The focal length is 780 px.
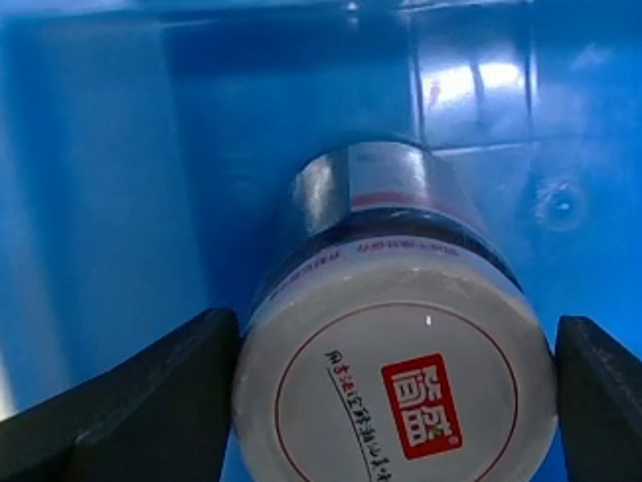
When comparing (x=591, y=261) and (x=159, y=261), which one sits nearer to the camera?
(x=159, y=261)

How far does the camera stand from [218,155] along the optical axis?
0.729 feet

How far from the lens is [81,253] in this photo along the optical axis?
0.136 m

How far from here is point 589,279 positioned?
237 mm

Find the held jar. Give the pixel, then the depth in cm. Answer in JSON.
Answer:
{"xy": [401, 403], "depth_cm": 13.5}

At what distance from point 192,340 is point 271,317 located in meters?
0.014

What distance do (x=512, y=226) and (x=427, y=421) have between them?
0.110 metres

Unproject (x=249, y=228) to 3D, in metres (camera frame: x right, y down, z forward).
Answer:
(-0.020, -0.004, 0.229)

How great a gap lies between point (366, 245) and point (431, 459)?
0.132 ft

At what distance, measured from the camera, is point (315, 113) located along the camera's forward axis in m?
0.220

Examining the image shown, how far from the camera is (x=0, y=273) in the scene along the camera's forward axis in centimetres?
11.7

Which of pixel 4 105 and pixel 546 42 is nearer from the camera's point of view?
pixel 4 105

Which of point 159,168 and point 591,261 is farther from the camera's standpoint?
point 591,261

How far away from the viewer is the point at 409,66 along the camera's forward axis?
0.710 ft

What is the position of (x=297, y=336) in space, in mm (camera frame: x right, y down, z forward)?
(-4, 16, 132)

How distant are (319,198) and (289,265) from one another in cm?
3.8

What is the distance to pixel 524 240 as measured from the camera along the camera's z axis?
23.3cm

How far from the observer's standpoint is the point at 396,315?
13.0 cm
